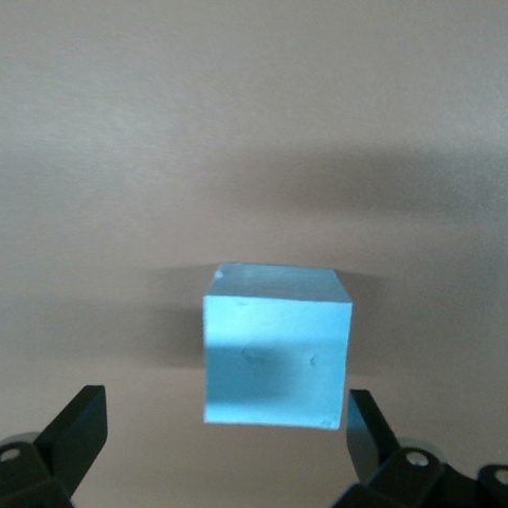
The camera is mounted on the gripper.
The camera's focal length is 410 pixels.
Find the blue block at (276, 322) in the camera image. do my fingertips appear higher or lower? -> In the camera image, the fingertips appear lower than the blue block at (276, 322).
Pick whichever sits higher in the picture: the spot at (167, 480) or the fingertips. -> The fingertips are higher in the picture.
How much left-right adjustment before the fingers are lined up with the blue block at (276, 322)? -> 2.0 cm right, more or less.
